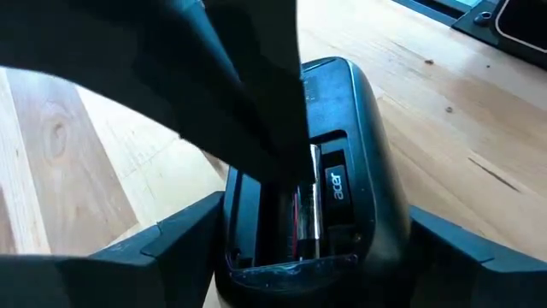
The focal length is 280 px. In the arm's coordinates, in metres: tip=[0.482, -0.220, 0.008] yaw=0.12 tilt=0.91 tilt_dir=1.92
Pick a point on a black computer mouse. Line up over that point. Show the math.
Black computer mouse: at (359, 128)
Where the gripper would land: (301, 204)
Error right in the picture ≈ 0.026 m
Error up in the picture ≈ 0.014 m
Picture right, in the arm's axes = (cos(yaw), sin(yaw)) = (cos(0.12), sin(0.12)) = (0.993, 0.120)
Picture up, in the arm's axes = (-sin(yaw), cos(yaw)) = (-0.120, 0.993)
Move = error right · picture right + error up · picture up = 0.026 · (0.993, 0.120) + 0.014 · (-0.120, 0.993) = (0.024, 0.017) m
Goal = tip + move = (0.482, -0.220) + (0.024, 0.017) = (0.506, -0.203) m
Distance to move = √(0.024² + 0.017²) = 0.029 m
Lined up to begin with (within 0.02 m)? 0.029 ≥ 0.02, so no
